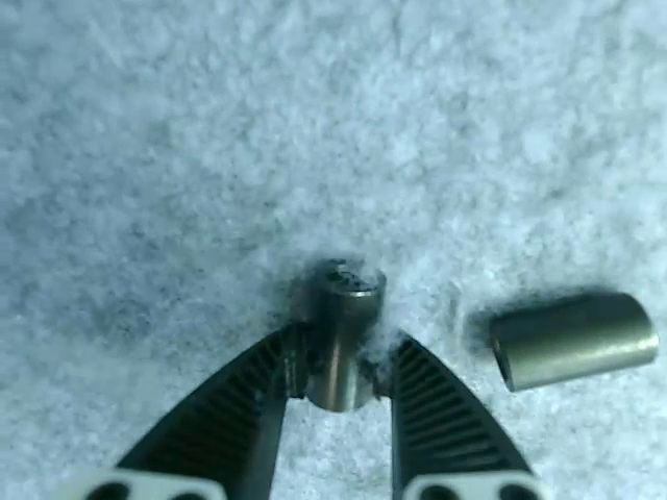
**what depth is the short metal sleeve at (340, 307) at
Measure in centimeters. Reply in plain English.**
The short metal sleeve at (340, 307) is at a depth of 10.6 cm.

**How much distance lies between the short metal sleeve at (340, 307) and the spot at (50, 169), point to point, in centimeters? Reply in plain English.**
Between the short metal sleeve at (340, 307) and the spot at (50, 169), the distance is 7.3 cm.

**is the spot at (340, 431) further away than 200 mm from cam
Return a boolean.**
false

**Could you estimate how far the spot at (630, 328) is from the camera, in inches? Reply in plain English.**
The spot at (630, 328) is at a depth of 4.3 in.

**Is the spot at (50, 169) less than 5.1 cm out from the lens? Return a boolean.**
false

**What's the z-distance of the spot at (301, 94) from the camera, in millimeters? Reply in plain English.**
From the viewpoint of this photo, the spot at (301, 94) is 101 mm away.

